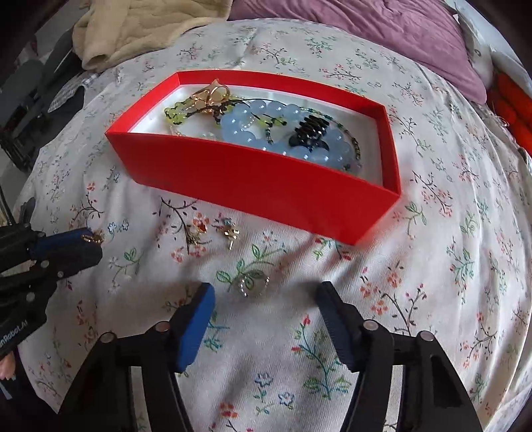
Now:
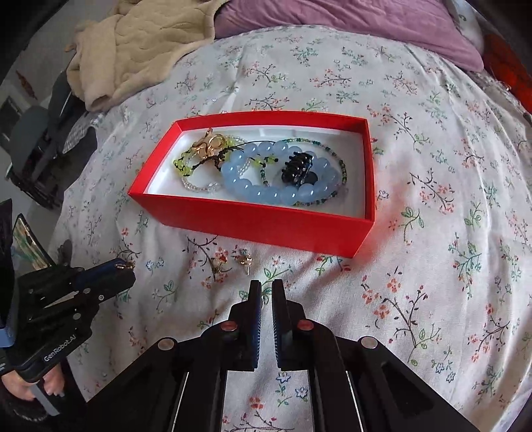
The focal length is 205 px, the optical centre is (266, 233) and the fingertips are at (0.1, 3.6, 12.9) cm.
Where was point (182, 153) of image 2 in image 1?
[175, 103]
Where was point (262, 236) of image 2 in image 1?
[255, 203]
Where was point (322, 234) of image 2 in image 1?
[331, 206]
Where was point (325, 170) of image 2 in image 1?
[339, 142]
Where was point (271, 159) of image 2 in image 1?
[278, 121]
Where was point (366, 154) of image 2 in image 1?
[383, 134]
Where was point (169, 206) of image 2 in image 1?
[151, 151]
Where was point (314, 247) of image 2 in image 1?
[313, 226]
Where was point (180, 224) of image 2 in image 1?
[157, 181]
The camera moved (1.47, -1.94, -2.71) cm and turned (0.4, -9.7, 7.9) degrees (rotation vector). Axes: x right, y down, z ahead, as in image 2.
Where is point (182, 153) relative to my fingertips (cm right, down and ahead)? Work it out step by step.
Match in image 1: (175, 103)
Lens distortion: too large to triangulate
Depth by eye ≈ 16.5 cm
Right of the camera ≈ -7.7 cm
Down from the camera ≈ -7.3 cm
From the fingertips = (right, down, depth) - fingertips = (-7.7, -7.3, 16.5) - (0.1, 3.6, 12.9) = (-7.8, -10.9, 3.6) cm
Between the fingers? no
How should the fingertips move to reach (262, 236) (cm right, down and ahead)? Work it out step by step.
Match in image 1: (255, 203)
Lens distortion: small
Corrected for the turn = (255, 203) rotated by (-0.4, 9.7, -7.9) degrees = (286, 204)
Parallax in y = 204 - 236 = -32 px
Pixels from centre = 204 - 233 = -29 px
Depth = (focal length · move down - pixels from centre · move ahead) / parallax = (205 · (-1.94) - (-29) · (-2.71)) / (-32) = (-397.7 - 78.59) / (-32) = -476.29 / (-32) = 14.9 cm
Right of the camera = (x - centre x) · depth / focal length = (262 - 266) · 14.9 / 205 = -0.3 cm
Down from the camera = (y - centre y) · depth / focal length = (236 - 233) · 14.9 / 205 = 0.2 cm
From the fingertips = (right, down, depth) - fingertips = (-0.3, 0.2, 14.9) - (0.1, 3.6, 12.9) = (-0.4, -3.4, 2.0) cm
Between the fingers? no
